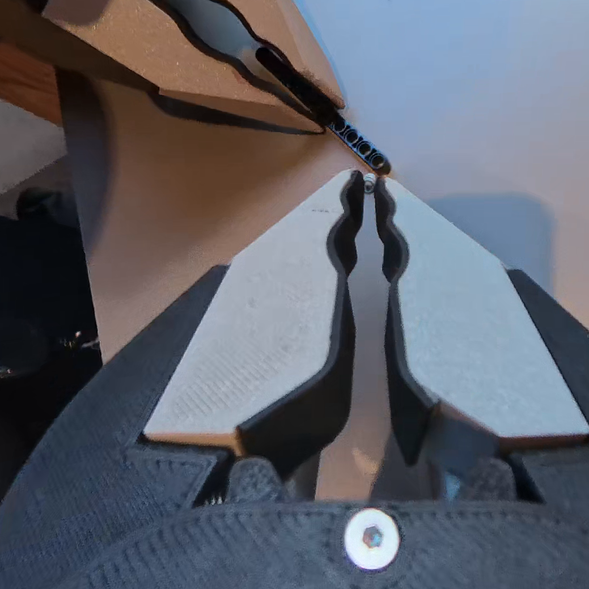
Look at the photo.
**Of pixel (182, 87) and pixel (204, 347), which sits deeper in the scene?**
pixel (182, 87)

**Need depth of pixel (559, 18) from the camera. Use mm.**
around 149 mm

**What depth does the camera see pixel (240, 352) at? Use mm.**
around 81 mm

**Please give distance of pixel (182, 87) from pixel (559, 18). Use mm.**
around 146 mm

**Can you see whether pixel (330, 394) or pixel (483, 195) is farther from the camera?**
pixel (483, 195)

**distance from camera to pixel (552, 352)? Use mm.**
around 73 mm

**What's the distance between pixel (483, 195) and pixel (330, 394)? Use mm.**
around 117 mm

